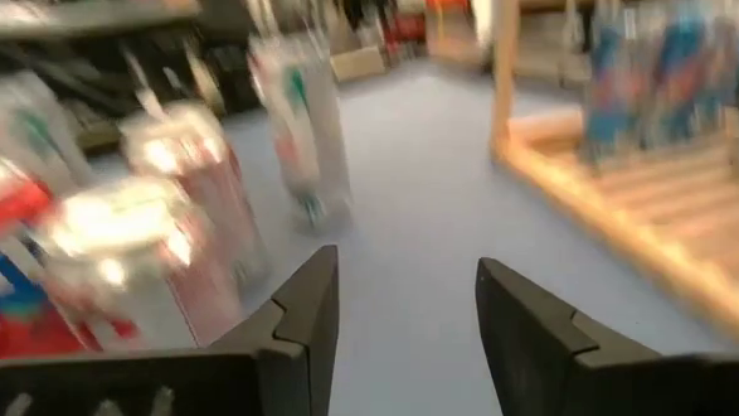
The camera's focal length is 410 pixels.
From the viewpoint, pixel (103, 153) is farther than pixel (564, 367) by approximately 493 mm.
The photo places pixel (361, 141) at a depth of 524 mm.
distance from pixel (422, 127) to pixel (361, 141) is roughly 88 mm
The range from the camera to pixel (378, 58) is 810 mm.
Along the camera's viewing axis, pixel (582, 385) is 64 mm out.
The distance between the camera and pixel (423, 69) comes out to 821 mm.
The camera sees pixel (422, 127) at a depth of 551 mm.
